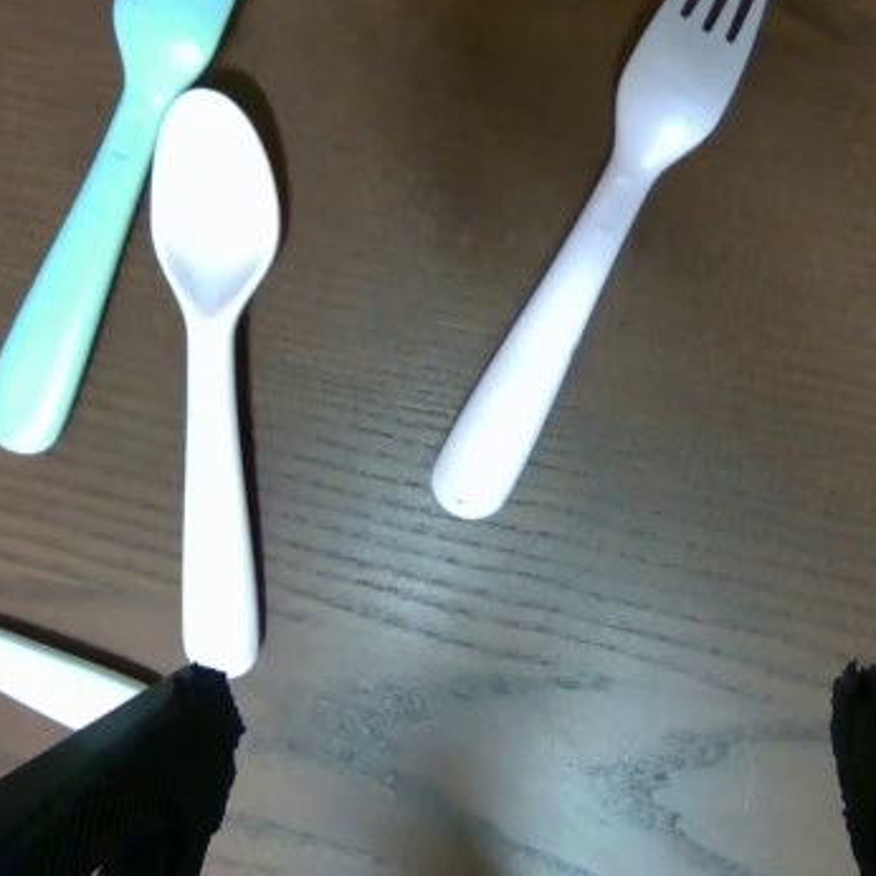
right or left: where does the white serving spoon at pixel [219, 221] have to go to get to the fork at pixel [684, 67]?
Right.

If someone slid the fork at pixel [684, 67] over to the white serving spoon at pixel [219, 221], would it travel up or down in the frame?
Down.

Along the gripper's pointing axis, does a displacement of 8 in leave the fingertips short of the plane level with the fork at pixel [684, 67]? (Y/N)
N.

